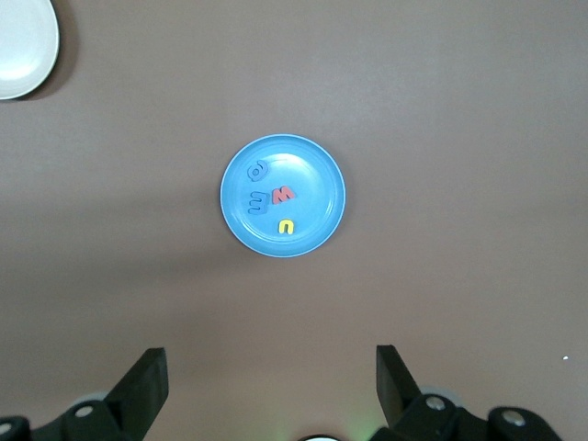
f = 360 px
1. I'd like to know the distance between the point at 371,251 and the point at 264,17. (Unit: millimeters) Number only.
406
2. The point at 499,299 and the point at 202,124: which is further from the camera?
point at 499,299
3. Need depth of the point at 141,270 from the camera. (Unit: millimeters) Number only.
605
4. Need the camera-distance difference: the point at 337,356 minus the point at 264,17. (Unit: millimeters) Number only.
128
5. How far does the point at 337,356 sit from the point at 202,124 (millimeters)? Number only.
468
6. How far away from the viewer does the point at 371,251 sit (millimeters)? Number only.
612
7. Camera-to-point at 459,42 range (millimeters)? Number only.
543
